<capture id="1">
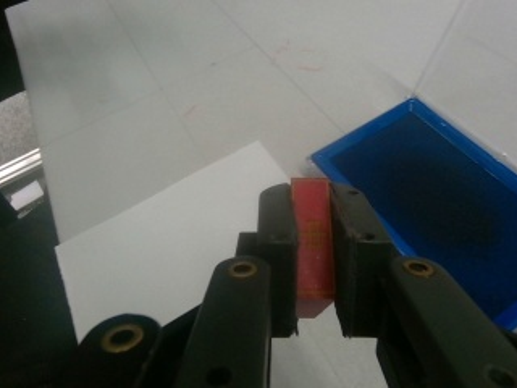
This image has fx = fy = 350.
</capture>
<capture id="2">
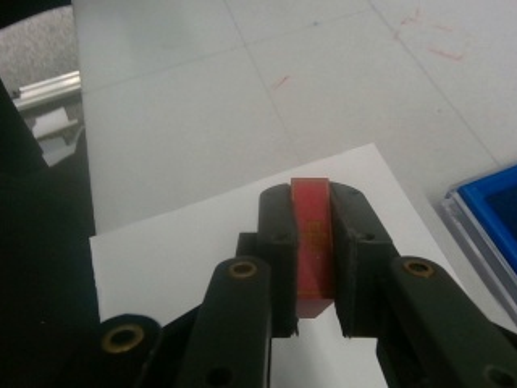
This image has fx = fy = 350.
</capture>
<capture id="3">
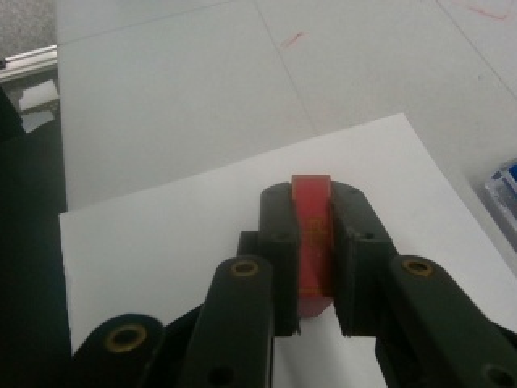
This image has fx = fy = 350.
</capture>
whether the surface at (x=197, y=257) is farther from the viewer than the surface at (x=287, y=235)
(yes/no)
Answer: Yes
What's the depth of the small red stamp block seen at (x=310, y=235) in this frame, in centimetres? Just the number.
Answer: 9.3
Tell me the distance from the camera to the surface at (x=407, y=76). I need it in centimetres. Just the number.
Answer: 16.1
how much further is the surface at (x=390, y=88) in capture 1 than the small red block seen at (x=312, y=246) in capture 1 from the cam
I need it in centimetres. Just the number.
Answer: 16.4
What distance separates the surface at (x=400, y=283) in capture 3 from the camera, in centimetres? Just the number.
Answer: 6.5
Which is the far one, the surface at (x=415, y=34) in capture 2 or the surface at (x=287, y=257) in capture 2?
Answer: surface at (x=415, y=34) in capture 2
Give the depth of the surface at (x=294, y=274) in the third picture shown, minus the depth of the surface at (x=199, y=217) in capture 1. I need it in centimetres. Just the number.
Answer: -14.6
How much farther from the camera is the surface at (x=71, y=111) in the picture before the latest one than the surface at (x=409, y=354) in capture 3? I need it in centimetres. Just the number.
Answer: 102.5
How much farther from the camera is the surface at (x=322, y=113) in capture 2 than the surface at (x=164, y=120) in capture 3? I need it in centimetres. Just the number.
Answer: 3.4
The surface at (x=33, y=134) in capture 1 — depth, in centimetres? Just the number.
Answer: 128.0
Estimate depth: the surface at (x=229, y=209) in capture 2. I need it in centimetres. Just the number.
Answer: 17.3
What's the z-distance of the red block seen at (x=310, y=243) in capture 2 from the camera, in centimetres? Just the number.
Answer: 9.2
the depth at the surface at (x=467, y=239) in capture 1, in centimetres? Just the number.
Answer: 17.0
